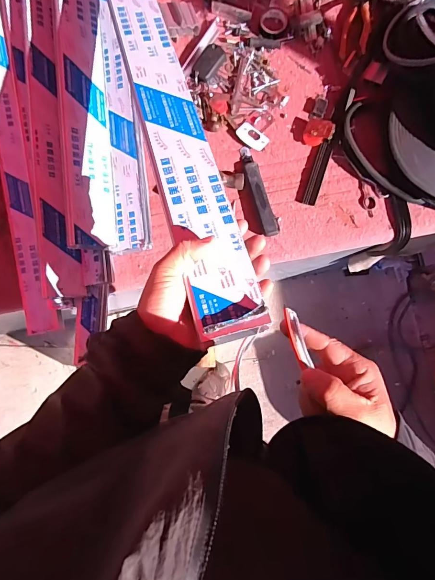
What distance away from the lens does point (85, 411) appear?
288mm

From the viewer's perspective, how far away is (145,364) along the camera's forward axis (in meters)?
0.306

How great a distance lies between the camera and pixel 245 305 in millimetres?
312

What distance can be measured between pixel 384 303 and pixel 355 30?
0.951m

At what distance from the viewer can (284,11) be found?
65.7cm

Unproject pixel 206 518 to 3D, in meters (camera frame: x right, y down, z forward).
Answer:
(-0.004, 0.092, 0.142)

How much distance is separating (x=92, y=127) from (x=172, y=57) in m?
0.179

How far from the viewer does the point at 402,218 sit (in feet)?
2.069

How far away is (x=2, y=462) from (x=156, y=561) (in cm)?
21.4

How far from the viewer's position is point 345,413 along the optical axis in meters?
0.278

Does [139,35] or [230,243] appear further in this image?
[139,35]

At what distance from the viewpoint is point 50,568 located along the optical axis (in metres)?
0.170

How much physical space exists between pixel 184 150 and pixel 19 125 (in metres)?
0.390

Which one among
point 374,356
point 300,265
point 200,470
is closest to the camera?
point 200,470

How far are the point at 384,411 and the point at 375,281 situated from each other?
1149 millimetres

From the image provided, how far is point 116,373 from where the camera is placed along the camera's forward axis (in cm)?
29.5

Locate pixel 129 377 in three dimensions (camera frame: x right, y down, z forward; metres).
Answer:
(-0.074, 0.074, 0.298)

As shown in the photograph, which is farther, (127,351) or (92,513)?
(127,351)

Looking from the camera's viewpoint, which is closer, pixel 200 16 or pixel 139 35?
pixel 139 35

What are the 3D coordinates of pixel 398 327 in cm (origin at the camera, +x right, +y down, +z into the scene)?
(68.0, 14.1, 133.2)

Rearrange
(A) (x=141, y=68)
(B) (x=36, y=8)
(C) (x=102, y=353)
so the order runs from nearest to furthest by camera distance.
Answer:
(C) (x=102, y=353) < (A) (x=141, y=68) < (B) (x=36, y=8)

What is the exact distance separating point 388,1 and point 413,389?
1216 millimetres

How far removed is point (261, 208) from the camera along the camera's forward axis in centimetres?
61.4
